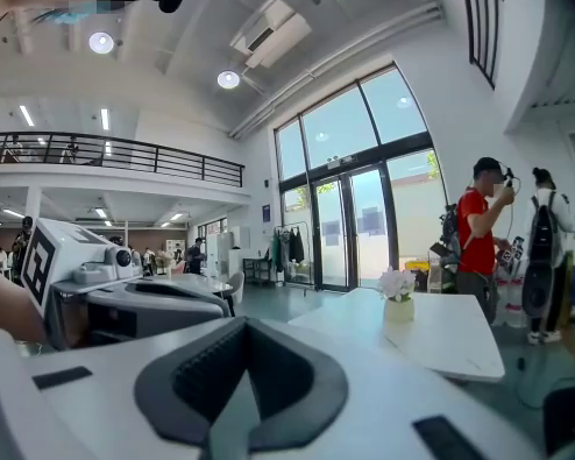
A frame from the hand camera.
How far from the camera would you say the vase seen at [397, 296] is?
58.5 cm
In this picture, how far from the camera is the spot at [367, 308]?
81.0 cm
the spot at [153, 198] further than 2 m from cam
yes
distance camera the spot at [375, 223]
334.2 cm
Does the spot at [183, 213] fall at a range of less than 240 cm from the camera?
no
